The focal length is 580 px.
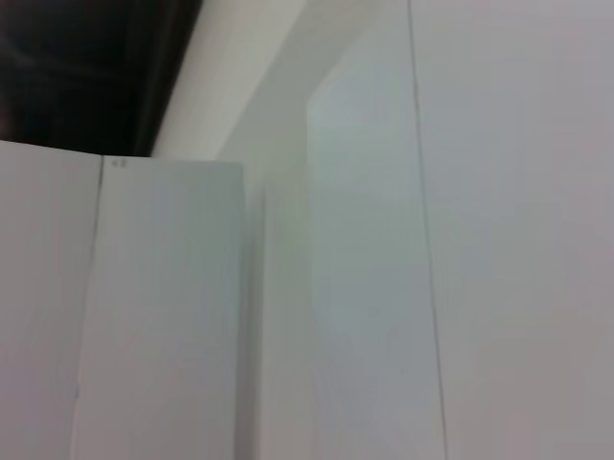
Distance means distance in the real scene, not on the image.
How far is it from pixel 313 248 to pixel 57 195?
828 millimetres

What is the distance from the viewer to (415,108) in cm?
78.0

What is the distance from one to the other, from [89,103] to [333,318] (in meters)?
4.745

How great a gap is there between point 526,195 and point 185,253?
1116 mm

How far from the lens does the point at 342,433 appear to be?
91.6 centimetres

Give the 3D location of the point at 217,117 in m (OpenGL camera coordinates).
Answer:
(-0.376, 0.447, -2.266)

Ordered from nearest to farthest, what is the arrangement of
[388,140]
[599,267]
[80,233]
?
[599,267] < [388,140] < [80,233]

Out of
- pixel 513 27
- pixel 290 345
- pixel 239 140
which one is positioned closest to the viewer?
pixel 513 27

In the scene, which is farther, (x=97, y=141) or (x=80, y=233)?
(x=97, y=141)

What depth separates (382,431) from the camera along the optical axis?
79.7cm

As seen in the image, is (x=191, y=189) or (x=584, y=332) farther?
(x=191, y=189)

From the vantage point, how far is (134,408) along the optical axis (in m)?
1.420

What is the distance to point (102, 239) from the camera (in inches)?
60.44

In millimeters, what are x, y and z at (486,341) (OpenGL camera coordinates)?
(182, -116, -616)

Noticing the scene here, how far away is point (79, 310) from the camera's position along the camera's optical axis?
1478 mm

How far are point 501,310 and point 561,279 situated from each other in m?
0.086

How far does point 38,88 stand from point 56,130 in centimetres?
40.7

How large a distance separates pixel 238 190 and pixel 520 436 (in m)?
1.155

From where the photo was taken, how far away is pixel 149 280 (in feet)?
4.976

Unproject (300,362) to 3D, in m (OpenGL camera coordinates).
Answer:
(-0.026, -0.262, -1.161)

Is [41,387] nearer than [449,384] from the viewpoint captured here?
No

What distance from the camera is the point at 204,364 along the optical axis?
4.823 ft

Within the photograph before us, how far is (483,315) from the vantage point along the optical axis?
0.625 meters
